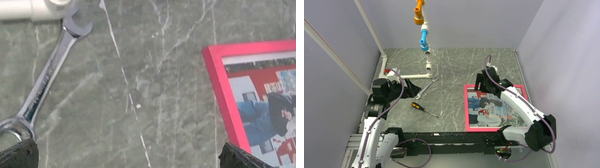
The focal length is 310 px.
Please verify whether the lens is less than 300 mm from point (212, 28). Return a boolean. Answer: false
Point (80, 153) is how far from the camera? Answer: roughly 385 mm
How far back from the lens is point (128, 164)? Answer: roughly 410 mm
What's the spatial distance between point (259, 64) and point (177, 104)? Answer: roughly 206 mm
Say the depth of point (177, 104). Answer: roughly 481 mm
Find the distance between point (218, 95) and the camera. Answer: roughly 517 mm
